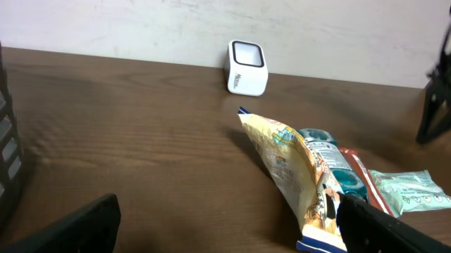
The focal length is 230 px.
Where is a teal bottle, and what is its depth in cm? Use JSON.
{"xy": [320, 139], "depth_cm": 37.5}
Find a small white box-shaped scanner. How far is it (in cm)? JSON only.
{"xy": [244, 67], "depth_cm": 49.6}
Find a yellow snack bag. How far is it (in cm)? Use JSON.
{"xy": [299, 171], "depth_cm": 25.4}
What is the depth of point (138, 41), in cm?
53.4
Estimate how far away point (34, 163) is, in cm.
27.1
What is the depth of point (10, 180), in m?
0.20
